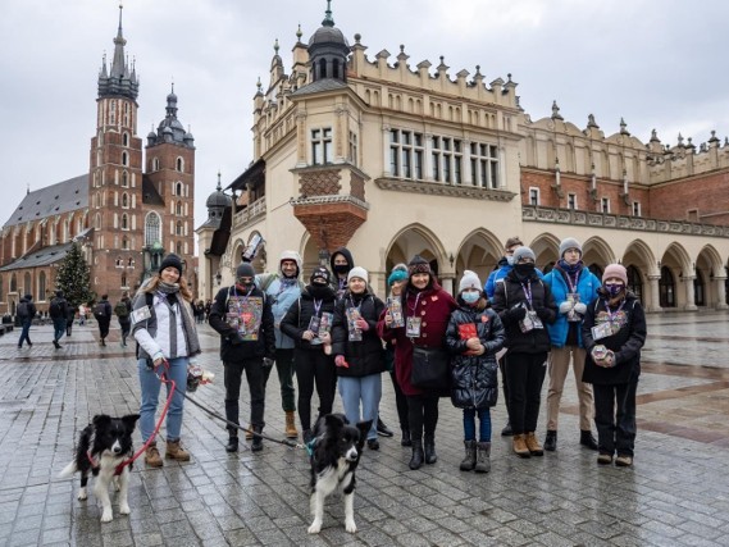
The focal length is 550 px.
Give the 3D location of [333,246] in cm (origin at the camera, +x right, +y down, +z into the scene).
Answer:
(-118, -104, 2120)

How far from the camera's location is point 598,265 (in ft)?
110

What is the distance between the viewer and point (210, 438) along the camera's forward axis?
19.2 ft

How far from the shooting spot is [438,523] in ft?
11.5

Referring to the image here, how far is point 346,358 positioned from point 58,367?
10.3m

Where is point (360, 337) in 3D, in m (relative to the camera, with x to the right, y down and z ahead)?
(-0.03, 0.58, 4.99)

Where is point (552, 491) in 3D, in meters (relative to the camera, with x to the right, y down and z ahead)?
(1.39, 1.60, 4.01)

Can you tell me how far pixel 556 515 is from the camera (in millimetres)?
3540

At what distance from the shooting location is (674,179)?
3795cm

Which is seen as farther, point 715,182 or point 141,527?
point 715,182

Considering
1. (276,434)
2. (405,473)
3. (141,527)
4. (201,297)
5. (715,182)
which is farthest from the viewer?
(201,297)

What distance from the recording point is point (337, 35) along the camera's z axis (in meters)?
22.8

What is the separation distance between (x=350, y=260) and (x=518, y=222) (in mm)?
22318

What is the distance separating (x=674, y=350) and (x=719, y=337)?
4009 millimetres

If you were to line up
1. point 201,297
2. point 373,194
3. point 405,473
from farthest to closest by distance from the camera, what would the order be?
point 201,297, point 373,194, point 405,473

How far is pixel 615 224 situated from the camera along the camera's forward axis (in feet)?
100

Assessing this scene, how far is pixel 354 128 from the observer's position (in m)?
22.2

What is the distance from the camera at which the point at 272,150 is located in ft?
84.0

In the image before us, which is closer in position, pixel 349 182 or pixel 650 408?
pixel 650 408

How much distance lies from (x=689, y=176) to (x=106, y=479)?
42.7 m

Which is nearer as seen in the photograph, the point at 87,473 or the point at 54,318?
the point at 87,473

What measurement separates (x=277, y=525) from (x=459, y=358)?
1.97 metres

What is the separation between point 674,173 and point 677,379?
35308mm
